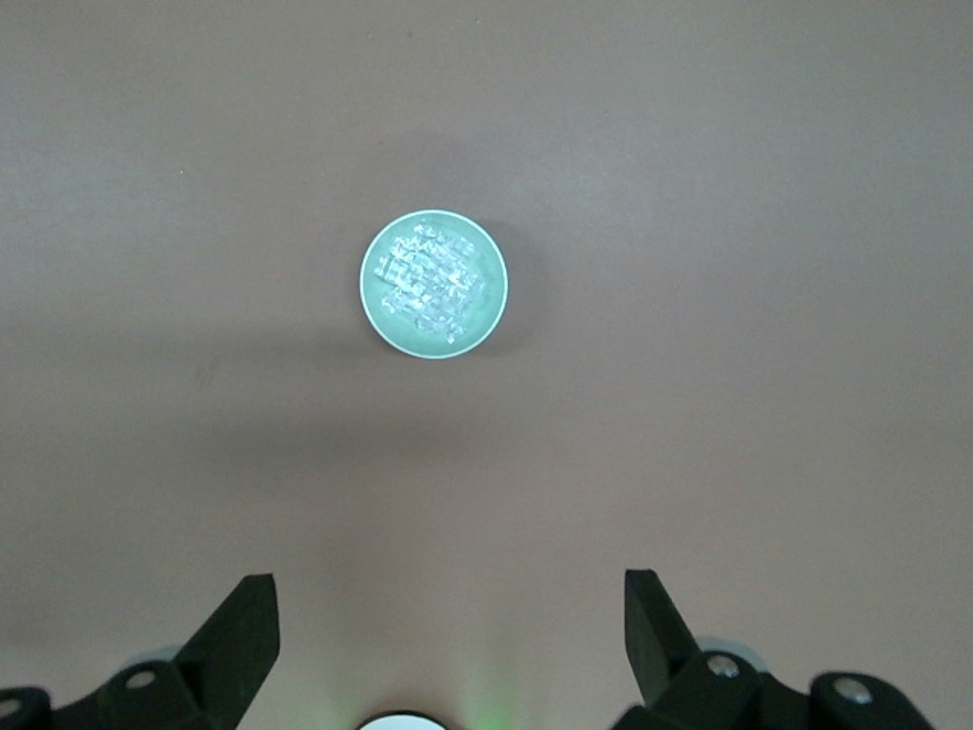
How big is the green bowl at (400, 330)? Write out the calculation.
Real size: about 13.6 cm
Opposite edges: (434, 210), (434, 358)
Apparent size = 358 - 210 = 148 px
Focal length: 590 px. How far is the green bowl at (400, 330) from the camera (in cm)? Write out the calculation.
Depth = focal length * real size / apparent size = 590 * 13.6 / 148 = 54.2 cm
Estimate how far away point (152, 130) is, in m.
0.558
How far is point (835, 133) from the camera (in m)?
0.556
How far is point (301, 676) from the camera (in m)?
0.678
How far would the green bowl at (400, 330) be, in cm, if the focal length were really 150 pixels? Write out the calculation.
Depth = focal length * real size / apparent size = 150 * 13.6 / 148 = 13.8 cm
